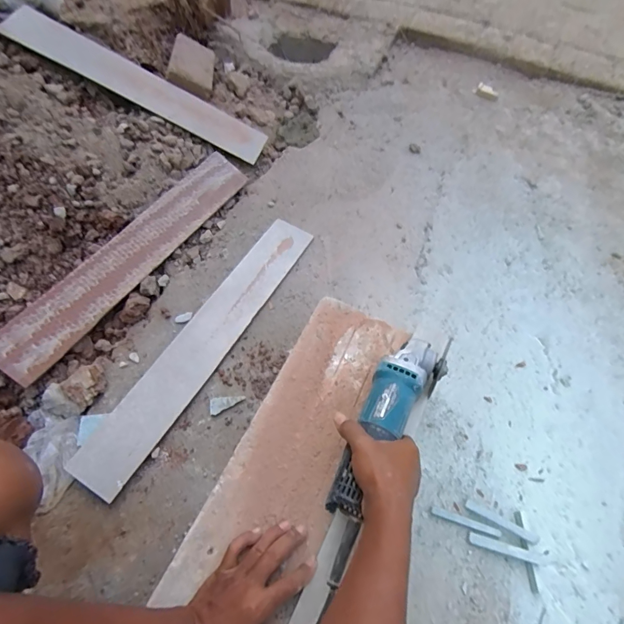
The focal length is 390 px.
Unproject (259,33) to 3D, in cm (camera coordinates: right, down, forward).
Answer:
(-16.5, -87.2, 123.3)

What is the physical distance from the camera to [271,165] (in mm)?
976

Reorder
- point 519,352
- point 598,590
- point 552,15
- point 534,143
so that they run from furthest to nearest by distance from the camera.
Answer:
point 552,15
point 534,143
point 519,352
point 598,590

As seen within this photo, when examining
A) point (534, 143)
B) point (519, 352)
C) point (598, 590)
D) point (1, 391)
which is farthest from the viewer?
point (534, 143)

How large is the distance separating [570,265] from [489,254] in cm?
16.7

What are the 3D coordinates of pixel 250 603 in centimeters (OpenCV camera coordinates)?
(-6.5, 30.4, 40.4)

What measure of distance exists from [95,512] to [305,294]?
0.501 meters

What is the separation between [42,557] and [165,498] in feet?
0.588

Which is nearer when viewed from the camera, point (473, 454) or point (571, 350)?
point (473, 454)

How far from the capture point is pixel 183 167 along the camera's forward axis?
87.0cm

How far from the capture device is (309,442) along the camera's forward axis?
53.3 centimetres

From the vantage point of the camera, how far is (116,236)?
2.478 ft

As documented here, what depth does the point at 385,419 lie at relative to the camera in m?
0.472

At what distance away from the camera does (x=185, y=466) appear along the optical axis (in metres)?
0.613

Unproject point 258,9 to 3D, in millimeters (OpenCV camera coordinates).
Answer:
(-172, -957, 1247)

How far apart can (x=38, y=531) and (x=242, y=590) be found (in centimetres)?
35.8

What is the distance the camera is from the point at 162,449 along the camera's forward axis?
24.39 inches

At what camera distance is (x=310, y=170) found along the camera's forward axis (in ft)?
3.131

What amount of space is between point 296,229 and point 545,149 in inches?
27.40

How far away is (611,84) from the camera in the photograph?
1.150 m

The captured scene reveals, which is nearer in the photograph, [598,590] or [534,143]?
[598,590]

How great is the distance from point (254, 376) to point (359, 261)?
1.066 ft

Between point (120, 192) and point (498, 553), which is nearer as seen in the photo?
point (498, 553)
